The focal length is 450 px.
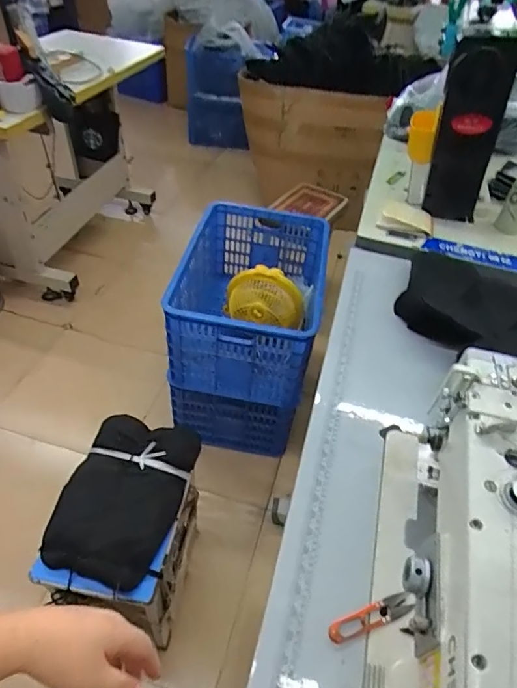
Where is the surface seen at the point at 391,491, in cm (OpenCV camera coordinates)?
(19.8, 22.1, 67.5)

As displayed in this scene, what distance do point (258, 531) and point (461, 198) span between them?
44.49 inches

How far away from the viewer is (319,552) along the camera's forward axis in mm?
606

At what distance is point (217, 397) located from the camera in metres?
1.349

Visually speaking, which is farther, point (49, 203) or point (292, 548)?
point (49, 203)

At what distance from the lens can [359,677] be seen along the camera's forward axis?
1.664 ft

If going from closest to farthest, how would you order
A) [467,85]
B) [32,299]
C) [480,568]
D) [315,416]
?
1. [480,568]
2. [315,416]
3. [467,85]
4. [32,299]

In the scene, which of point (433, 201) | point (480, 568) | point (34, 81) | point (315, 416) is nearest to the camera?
point (480, 568)

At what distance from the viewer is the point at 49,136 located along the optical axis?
168.9cm

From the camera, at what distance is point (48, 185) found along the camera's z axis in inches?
73.84

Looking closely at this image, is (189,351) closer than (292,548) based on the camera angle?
No

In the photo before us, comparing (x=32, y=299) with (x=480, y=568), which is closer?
(x=480, y=568)

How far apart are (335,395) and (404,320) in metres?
0.269

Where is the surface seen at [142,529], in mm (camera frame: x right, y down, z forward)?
(-221, 355, 864)

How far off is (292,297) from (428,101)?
0.931 metres

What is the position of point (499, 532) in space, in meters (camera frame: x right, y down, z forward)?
(0.219, 0.171, 0.410)

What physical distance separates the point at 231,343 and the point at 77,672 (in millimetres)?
873

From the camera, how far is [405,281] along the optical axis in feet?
3.390

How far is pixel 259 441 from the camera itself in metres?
1.493

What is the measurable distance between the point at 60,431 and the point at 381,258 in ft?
4.545

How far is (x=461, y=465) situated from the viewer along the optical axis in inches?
19.14

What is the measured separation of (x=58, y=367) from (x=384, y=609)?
5.031 ft

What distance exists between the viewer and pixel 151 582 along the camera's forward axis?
83.0 cm
